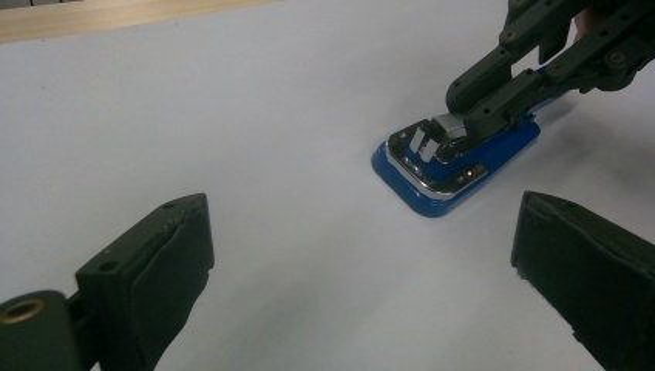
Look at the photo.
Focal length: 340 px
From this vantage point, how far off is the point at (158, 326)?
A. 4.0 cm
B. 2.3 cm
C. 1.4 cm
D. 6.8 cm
D
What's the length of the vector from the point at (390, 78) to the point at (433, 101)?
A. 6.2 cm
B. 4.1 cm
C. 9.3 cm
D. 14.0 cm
B
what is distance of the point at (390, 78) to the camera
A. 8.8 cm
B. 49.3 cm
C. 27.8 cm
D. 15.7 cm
C
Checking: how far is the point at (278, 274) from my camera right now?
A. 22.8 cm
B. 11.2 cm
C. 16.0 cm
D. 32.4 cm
C
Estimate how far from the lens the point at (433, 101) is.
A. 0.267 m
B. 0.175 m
A
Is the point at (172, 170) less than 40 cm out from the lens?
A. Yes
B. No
A
